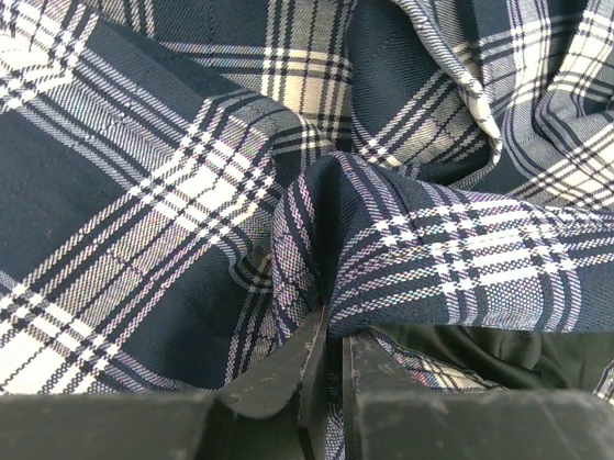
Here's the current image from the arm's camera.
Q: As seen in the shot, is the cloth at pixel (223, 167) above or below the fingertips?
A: Above
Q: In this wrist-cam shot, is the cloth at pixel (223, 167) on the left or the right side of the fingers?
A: Left
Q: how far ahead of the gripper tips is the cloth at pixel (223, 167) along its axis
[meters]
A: Roughly 0.075 meters
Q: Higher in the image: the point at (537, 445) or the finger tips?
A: The finger tips
